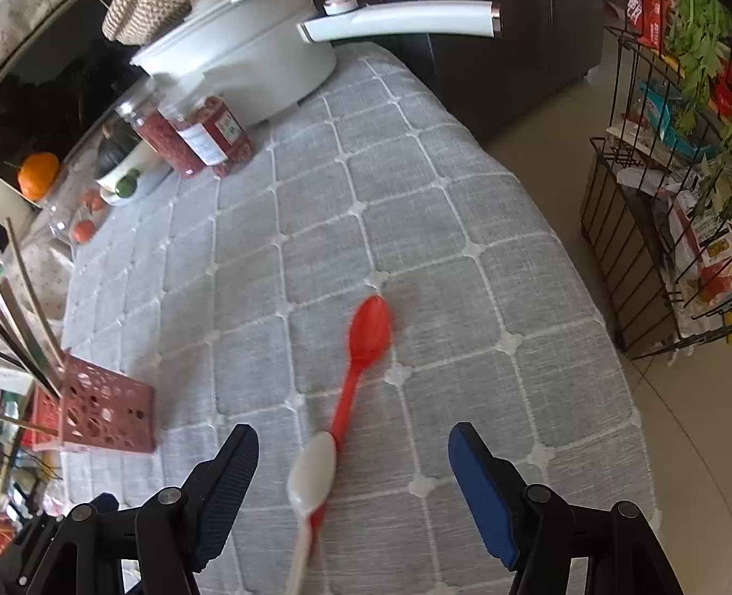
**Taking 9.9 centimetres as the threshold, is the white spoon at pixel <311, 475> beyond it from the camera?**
yes

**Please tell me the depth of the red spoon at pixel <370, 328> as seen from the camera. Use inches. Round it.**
approximately 8 inches

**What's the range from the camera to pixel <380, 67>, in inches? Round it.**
approximately 14 inches

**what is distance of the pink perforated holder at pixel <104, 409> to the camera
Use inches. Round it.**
approximately 8 inches

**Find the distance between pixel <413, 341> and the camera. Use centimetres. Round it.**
approximately 21 centimetres

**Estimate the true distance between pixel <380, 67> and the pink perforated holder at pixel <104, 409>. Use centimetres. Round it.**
approximately 47 centimetres

